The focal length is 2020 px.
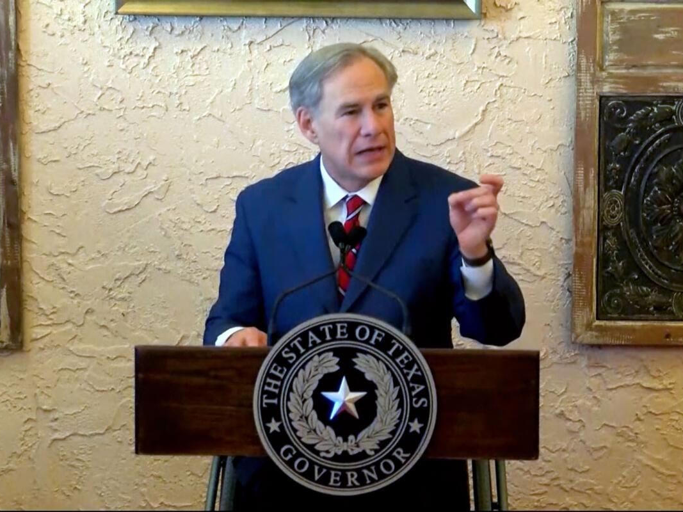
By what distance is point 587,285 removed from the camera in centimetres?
516

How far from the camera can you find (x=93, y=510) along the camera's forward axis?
5417 millimetres

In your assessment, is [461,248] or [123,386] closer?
[461,248]

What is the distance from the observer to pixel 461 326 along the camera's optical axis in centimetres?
373

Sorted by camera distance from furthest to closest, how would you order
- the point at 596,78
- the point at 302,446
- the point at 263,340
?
the point at 596,78
the point at 263,340
the point at 302,446

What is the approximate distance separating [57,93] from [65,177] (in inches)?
8.5

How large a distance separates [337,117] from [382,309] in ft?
1.30

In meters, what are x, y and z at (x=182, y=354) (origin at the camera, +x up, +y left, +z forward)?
(-0.15, 0.24, 3.05)

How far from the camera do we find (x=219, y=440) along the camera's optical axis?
305 centimetres

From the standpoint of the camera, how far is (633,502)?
5345mm

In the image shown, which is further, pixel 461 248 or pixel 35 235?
pixel 35 235

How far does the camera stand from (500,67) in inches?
201

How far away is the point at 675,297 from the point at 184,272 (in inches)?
49.9

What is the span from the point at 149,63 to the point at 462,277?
69.0 inches

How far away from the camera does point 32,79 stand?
512 centimetres

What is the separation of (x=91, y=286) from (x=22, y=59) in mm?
608

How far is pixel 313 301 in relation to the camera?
3.65 meters

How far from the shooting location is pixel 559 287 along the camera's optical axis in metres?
5.22

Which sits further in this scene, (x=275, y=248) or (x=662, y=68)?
(x=662, y=68)

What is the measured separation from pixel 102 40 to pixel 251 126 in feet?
1.41

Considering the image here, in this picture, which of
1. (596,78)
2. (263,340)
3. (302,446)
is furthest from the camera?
(596,78)

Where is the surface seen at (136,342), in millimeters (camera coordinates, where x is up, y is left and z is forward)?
(-224, 534, 5275)

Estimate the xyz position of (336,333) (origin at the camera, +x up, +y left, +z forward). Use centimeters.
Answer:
(-11, 1, 299)
